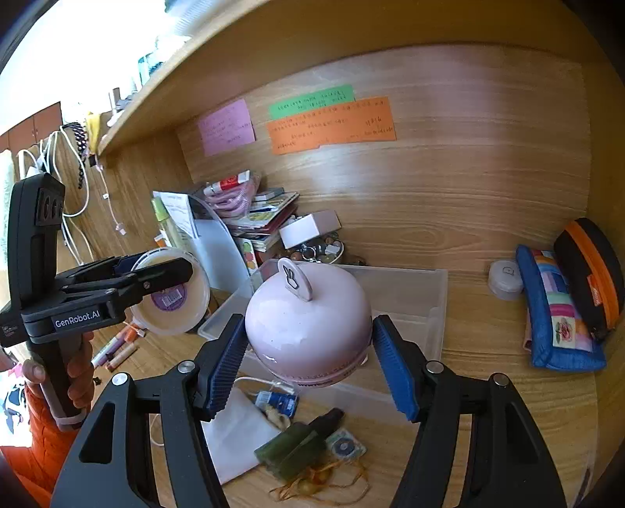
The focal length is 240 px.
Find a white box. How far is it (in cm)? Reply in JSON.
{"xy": [320, 223], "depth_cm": 35.6}
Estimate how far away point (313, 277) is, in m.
0.11
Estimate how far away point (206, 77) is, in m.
0.19
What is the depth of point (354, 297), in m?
0.10
